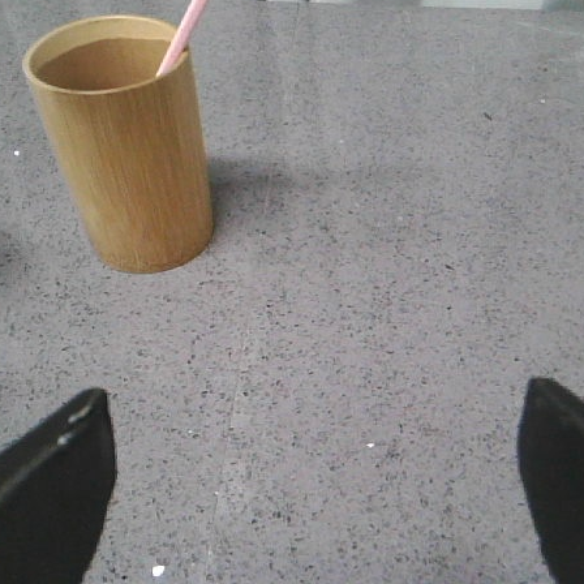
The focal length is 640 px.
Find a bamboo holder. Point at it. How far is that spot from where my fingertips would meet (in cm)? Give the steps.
Where the fingertips would meet: pixel (331, 432), depth ≈ 11.7 cm
Bamboo holder: pixel (120, 124), depth ≈ 31.3 cm
Forward = object depth - fingertip depth = 31.3 - 11.7 = 19.6 cm
Right of the fingertips ≈ -9.8 cm
Down from the fingertips ≈ -9.6 cm
Straight-line distance = √(forward² + right² + down²) = √(19.6² + (-9.8)² + (-9.6)²) = 23.9 cm
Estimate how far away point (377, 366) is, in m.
0.352
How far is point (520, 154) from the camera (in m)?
0.484
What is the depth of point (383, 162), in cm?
47.8
